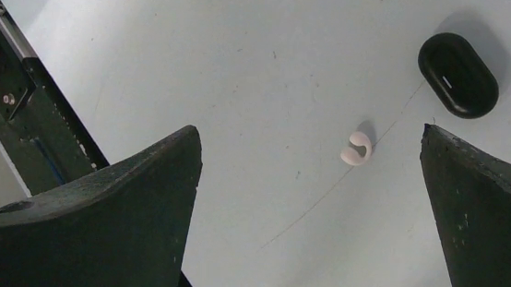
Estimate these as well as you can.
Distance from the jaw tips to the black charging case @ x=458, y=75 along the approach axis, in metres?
0.101 m
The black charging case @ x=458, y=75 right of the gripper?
Yes
